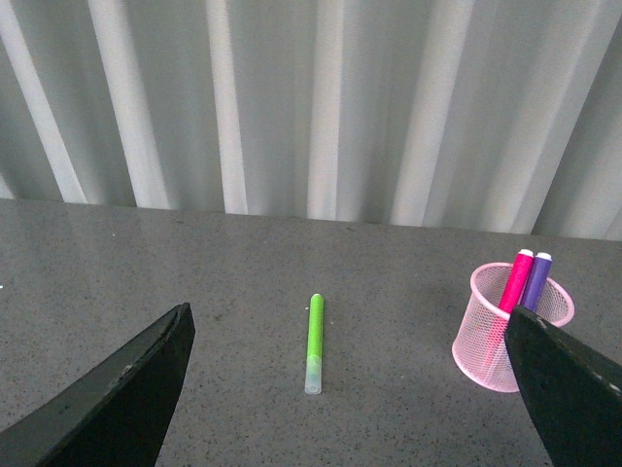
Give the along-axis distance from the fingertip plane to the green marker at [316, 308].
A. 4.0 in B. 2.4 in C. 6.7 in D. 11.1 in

D

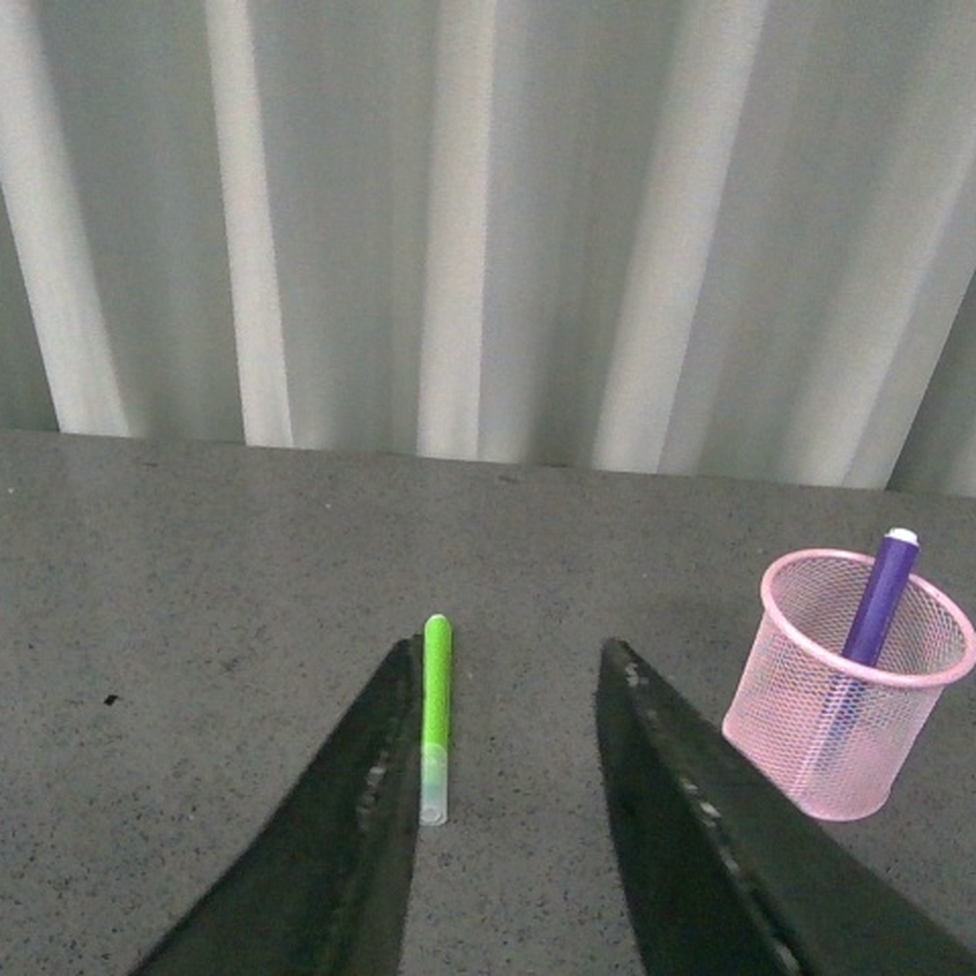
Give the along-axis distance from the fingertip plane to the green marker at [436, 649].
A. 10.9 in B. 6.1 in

A

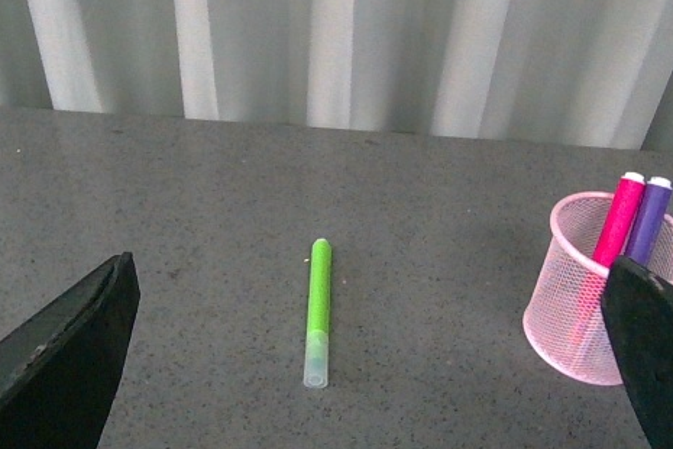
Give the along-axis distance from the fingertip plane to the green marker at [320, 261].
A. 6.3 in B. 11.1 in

B

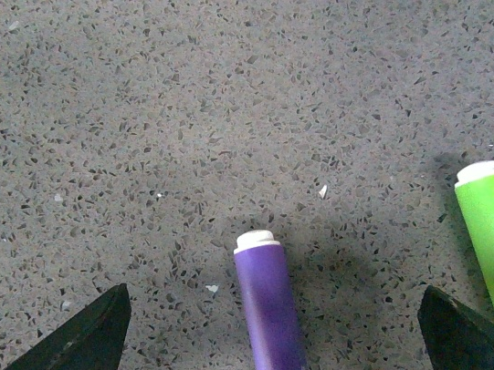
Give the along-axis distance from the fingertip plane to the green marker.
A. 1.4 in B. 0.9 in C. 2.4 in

B

